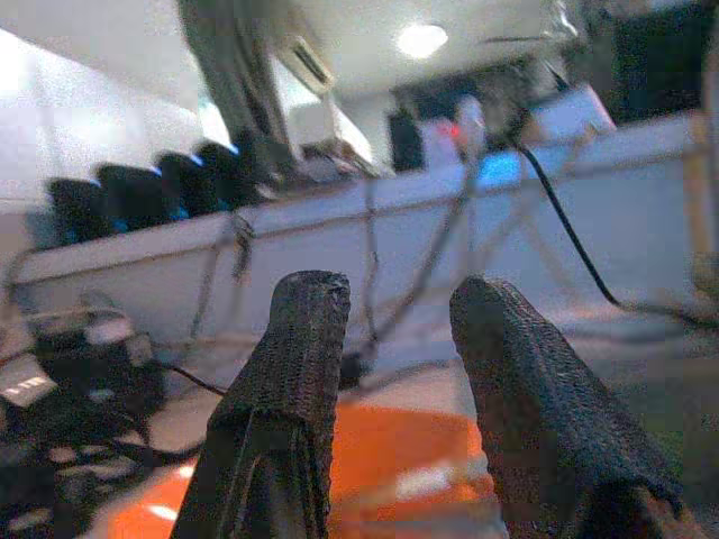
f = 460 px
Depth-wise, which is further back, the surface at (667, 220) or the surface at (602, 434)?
The surface at (667, 220).
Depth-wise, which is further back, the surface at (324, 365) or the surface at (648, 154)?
The surface at (648, 154).
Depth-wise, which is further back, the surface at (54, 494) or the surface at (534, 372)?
The surface at (54, 494).
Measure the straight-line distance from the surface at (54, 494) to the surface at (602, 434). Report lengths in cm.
46.1 cm.
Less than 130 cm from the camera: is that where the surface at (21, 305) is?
Yes.
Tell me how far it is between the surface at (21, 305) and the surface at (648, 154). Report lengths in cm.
86.1 cm.
